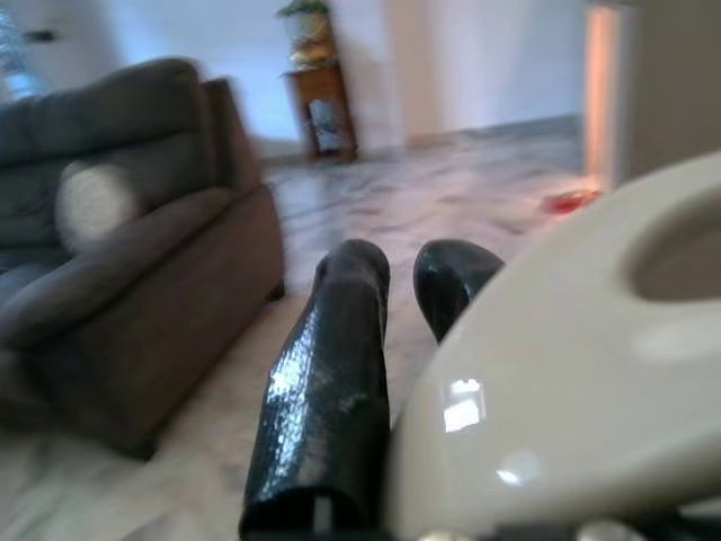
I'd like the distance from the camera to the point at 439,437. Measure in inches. 3.0
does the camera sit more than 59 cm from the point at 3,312 yes
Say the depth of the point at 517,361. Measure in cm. 7.4
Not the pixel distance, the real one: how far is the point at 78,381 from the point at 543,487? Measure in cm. 111.4
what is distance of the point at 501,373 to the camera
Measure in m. 0.074
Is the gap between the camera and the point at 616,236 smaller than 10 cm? yes
